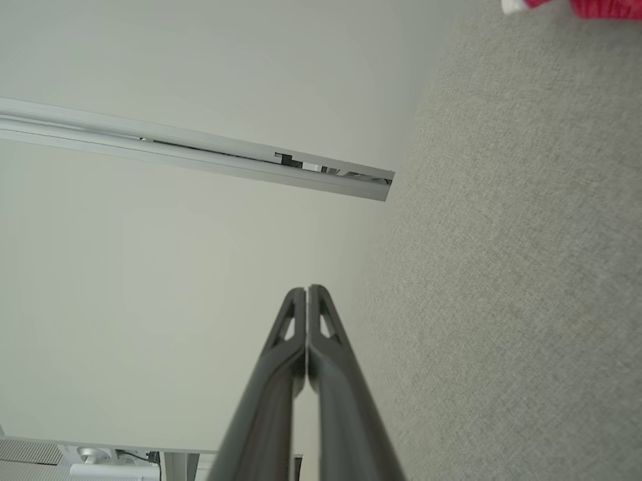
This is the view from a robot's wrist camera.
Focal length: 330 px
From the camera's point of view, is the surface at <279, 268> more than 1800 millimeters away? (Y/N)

N.

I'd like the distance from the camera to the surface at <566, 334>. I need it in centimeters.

Depth: 13.9 centimeters.

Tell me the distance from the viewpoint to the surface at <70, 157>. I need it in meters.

About 0.612 meters from the camera.

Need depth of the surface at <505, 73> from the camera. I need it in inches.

Roughly 8.5 inches from the viewpoint.

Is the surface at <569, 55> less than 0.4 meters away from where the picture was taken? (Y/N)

Y.

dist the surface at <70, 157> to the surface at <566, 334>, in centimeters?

Around 77.7 centimeters, point to point.

